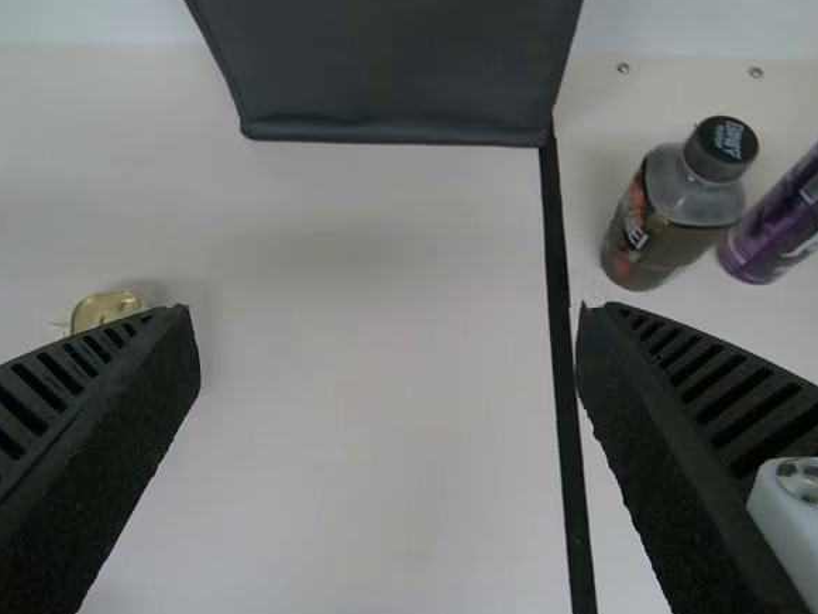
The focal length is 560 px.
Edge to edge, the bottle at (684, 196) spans 7.0 cm.
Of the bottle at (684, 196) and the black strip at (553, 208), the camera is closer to the bottle.
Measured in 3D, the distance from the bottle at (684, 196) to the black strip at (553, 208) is 15.8 cm.
